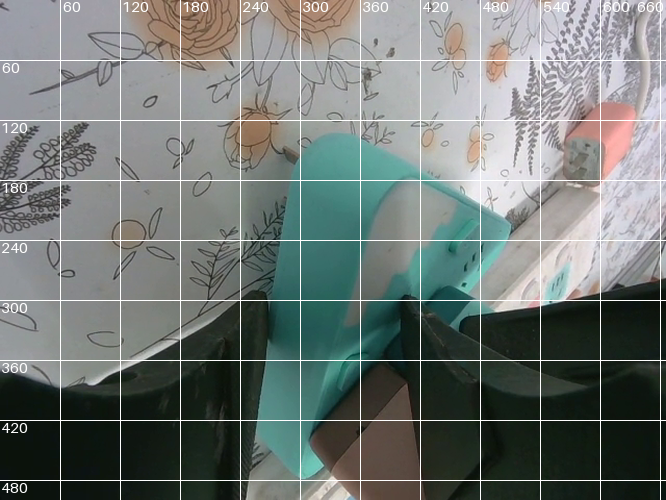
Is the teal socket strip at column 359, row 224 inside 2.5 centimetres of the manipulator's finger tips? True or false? False
